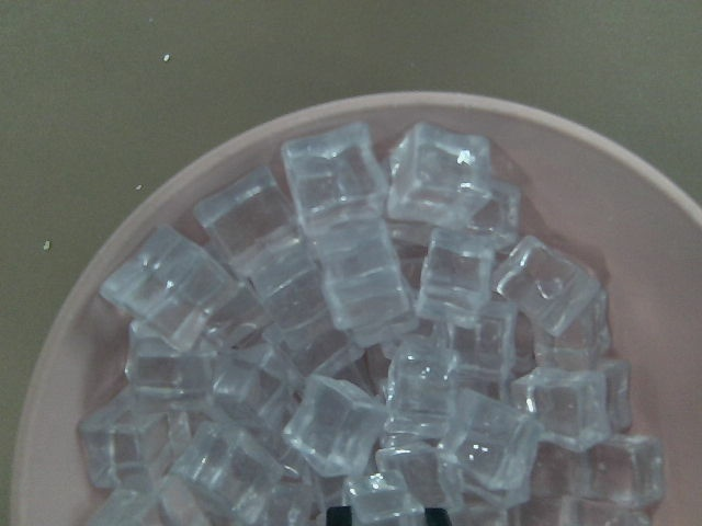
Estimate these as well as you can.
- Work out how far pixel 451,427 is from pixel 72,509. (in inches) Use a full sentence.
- Taking depth into account, pixel 451,427 and pixel 72,509 are 4.5 inches apart.
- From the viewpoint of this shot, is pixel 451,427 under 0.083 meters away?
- No
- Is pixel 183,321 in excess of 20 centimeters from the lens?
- No
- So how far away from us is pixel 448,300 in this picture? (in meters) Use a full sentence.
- Seen from the camera, pixel 448,300 lies at a depth of 0.167 meters.
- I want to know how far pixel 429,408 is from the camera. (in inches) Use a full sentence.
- Pixel 429,408 lies at roughly 6.6 inches from the camera.
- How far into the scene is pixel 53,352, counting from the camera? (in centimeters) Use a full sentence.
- The distance between the lens and pixel 53,352 is 14.0 centimeters.
